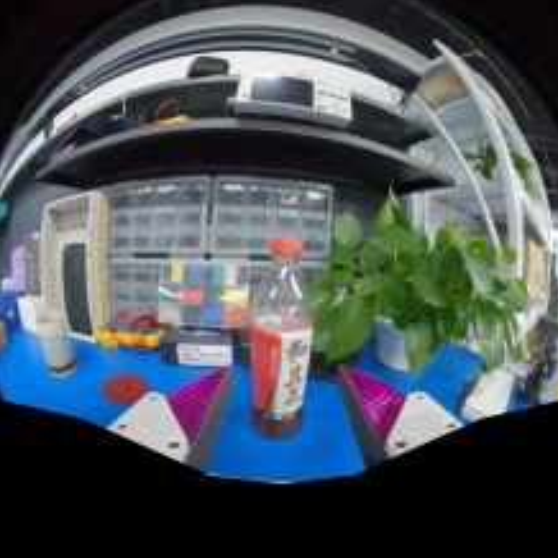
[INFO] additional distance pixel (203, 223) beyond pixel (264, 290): 38.1cm
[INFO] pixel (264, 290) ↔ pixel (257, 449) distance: 18.0cm
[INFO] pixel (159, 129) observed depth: 32.5cm
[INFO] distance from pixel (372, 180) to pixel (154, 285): 72.1cm
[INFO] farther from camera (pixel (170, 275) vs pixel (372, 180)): Pixel (372, 180)
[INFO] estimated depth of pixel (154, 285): 53.6cm
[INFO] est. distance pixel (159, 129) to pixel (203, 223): 29.4cm
